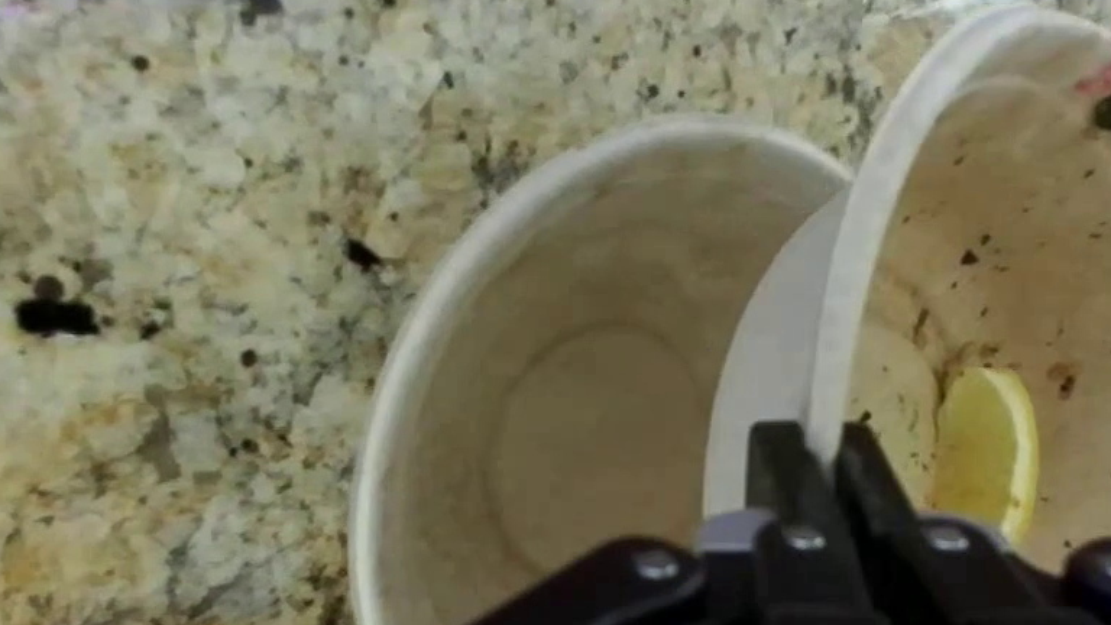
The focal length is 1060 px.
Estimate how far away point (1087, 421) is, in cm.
26.4
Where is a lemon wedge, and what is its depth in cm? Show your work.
Location: (988, 418)
Edges: (935, 451), (1038, 458)
Size in the image = √((1038 - 935)² + (458 - 451)²) = 103 px
Real size ≈ 2.5 cm
Depth = focal length · real size / size in the image = 1060 · 2.5 / 103 = 25.7 cm
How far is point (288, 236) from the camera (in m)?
0.28
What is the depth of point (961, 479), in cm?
26.7
